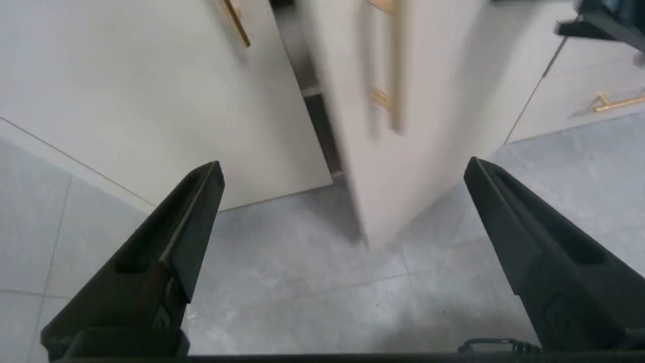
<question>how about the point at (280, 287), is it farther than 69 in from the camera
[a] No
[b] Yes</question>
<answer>[a]</answer>
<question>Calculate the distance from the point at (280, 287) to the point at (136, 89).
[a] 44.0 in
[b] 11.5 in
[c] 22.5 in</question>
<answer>[c]</answer>
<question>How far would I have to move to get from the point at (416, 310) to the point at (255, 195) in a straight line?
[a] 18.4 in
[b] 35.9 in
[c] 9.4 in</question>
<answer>[a]</answer>
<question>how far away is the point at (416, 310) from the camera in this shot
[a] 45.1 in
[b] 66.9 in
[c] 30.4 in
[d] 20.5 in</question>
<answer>[c]</answer>
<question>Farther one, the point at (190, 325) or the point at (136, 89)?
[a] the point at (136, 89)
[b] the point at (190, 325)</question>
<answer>[b]</answer>
